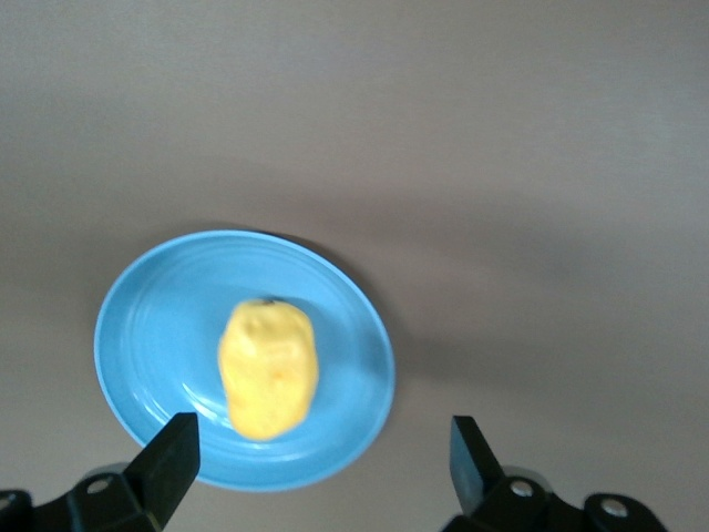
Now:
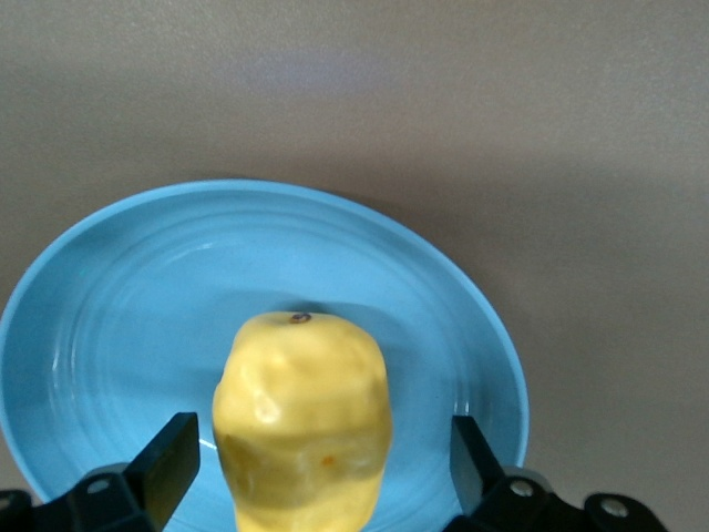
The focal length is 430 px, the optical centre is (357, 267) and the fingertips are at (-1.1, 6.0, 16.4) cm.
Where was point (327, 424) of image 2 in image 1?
[279, 356]
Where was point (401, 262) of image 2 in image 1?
[325, 276]
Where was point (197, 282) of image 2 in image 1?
[211, 282]
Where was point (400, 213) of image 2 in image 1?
[320, 248]
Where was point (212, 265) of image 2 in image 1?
[219, 273]
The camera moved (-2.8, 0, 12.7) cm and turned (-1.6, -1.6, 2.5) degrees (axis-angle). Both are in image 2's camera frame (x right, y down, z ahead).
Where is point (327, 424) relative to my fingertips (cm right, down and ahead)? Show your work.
In image 1: (279, 356)
Lens distortion: small
With the camera's turn undone = (279, 356) rotated by (1.6, 1.6, -2.5) degrees = (295, 346)
Parallax in y = 346 - 424 = -78 px
Pixels from centre = 346 - 267 = 79 px
Depth = (focal length * move down - pixels from centre * move ahead) / parallax = (430 * 0 - 79 * 12.7) / (-78) = (0 - 1003.3) / (-78) = -1003.3 / (-78) = 12.9 cm
Right of the camera = (x - centre x) * depth / focal length = (327 - 357) * 12.9 / 430 = -0.9 cm
Down from the camera = (y - centre y) * depth / focal length = (424 - 267) * 12.9 / 430 = 4.7 cm
Offset = (right, down, depth) - fingertips = (-0.9, 4.7, 12.9) - (-1.1, 6.0, 16.4) = (0.2, -1.3, -3.5) cm
Would the fingertips close on that exact spot? maybe
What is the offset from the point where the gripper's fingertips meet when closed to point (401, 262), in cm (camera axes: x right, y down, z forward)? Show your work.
In image 1: (325, 276)
Lens distortion: small
With the camera's turn undone = (325, 276) rotated by (1.6, 1.6, -2.5) degrees = (337, 265)
Parallax in x = 337 - 401 = -64 px
Pixels from centre = 337 - 357 = -20 px
Depth = (focal length * move right - pixels from centre * move ahead) / parallax = (430 * (-2.8) - (-20) * 12.7) / (-64) = (-1204 - (-254)) / (-64) = -950 / (-64) = 14.8 cm
Right of the camera = (x - centre x) * depth / focal length = (401 - 357) * 14.8 / 430 = 1.5 cm
Down from the camera = (y - centre y) * depth / focal length = (262 - 267) * 14.8 / 430 = -0.2 cm
Offset = (right, down, depth) - fingertips = (1.5, -0.2, 14.8) - (-1.1, 6.0, 16.4) = (2.6, -6.2, -1.6) cm
Would the fingertips close on that exact spot? no
